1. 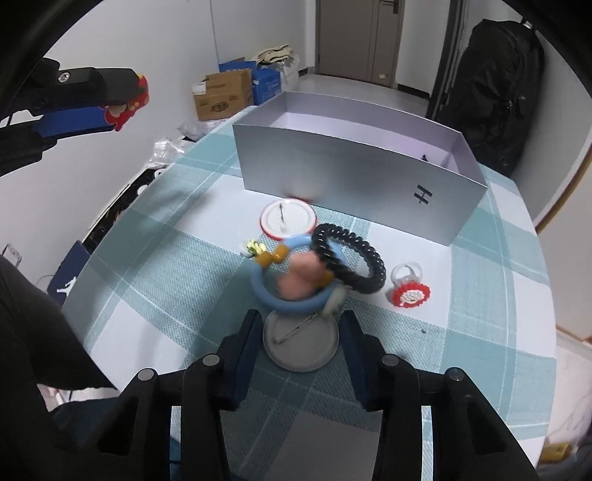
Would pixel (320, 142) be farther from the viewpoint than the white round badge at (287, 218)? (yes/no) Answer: No
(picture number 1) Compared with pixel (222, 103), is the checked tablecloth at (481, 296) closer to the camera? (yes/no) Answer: Yes
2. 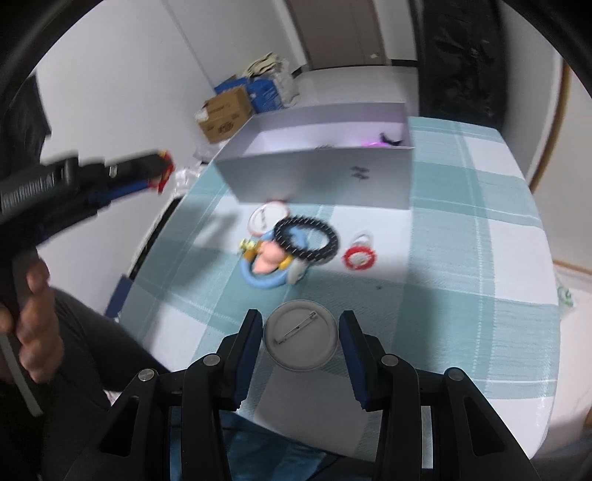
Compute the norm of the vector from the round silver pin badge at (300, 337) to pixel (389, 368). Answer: 2.1 in
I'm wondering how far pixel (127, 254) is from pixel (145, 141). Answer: 21.2 in
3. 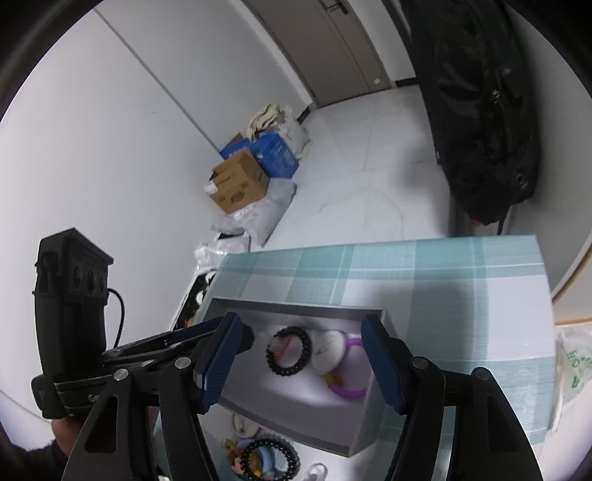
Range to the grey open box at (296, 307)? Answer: 7.0 in
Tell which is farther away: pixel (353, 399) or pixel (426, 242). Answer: Pixel (426, 242)
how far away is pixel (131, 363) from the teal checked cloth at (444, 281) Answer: 9.7 in
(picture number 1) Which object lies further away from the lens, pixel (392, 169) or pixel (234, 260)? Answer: Pixel (234, 260)
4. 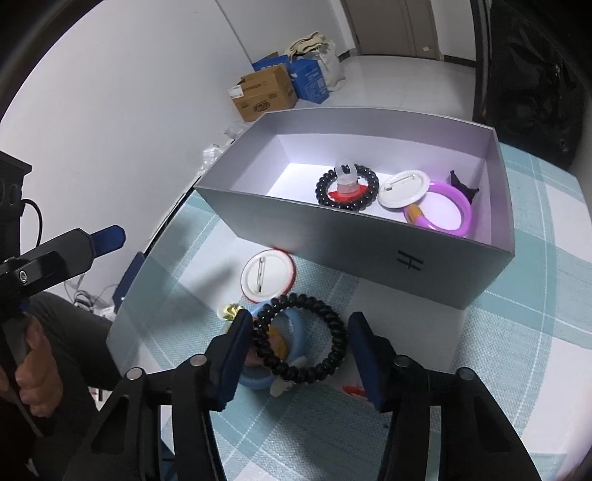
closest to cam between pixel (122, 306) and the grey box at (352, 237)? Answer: The grey box at (352, 237)
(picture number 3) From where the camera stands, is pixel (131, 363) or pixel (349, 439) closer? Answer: Pixel (131, 363)
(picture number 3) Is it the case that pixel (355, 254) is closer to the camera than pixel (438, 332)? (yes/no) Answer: No
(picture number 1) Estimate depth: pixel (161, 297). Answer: 5.2 in
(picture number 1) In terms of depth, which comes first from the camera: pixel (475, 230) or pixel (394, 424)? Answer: Pixel (394, 424)
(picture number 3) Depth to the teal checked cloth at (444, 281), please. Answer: 7.1 in
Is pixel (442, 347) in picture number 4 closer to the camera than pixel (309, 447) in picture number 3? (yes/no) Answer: Yes
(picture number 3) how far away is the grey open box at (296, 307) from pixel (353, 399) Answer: 3.6 in
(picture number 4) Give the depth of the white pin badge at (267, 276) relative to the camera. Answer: 6.2 in
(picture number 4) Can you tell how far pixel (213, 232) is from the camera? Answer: 8.0 in
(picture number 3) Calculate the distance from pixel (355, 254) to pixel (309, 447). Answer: 8.1 in
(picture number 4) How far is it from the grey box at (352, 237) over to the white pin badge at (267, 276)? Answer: 3.0 in
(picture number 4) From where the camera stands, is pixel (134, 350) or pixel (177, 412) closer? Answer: Pixel (177, 412)
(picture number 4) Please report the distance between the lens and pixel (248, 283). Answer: 6.3 in
